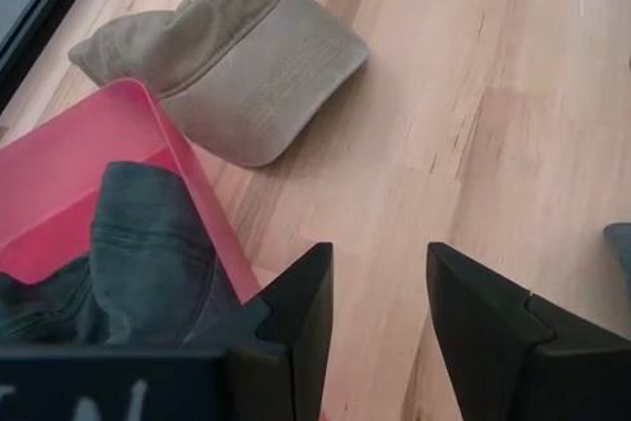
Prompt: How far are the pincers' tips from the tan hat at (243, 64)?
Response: Estimated at 8.4 inches.

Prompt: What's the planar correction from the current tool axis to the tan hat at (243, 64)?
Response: Go 3.0 inches to the left and 1.6 inches up.

